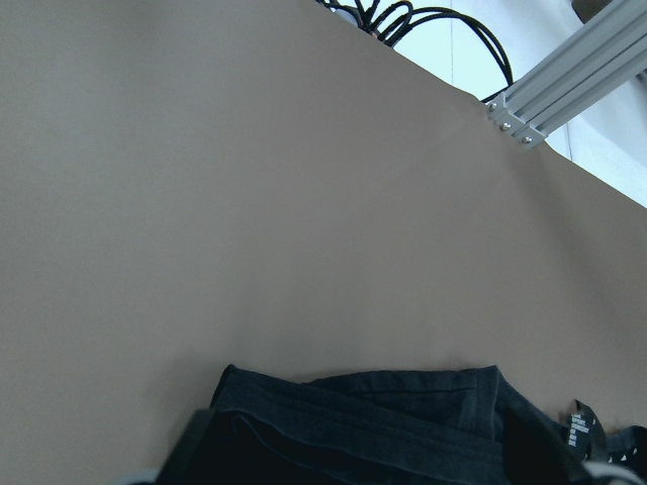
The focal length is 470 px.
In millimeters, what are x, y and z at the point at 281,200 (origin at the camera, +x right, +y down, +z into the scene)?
(-30, -31, 332)

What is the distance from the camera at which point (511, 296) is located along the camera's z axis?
40.6 cm

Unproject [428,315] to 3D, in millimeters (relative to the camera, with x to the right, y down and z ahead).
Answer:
(78, 53, 351)

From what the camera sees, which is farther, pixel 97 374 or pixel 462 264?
pixel 462 264

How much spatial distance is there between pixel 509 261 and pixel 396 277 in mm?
135

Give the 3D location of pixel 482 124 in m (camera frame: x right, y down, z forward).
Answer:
(0.165, -0.125, 0.490)

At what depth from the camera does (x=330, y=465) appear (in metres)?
0.249

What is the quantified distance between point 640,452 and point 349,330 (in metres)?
0.286

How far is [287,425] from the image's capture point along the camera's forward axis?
0.250 meters

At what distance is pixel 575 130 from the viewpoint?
0.737 meters

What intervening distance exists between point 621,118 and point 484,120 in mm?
524

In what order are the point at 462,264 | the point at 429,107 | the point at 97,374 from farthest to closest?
the point at 429,107, the point at 462,264, the point at 97,374

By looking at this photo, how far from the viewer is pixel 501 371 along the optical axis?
363 millimetres

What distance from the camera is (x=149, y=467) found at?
0.767 feet

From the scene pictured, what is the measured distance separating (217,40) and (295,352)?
9.75 inches

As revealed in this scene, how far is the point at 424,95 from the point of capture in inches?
18.30

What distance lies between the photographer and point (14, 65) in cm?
28.4

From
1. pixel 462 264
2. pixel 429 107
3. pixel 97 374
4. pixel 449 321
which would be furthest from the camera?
pixel 429 107

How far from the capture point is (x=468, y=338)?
36.1cm

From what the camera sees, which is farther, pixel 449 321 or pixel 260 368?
pixel 449 321

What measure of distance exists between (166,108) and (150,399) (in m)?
0.189

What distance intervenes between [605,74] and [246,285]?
0.369 m

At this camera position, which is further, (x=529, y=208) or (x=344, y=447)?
(x=529, y=208)
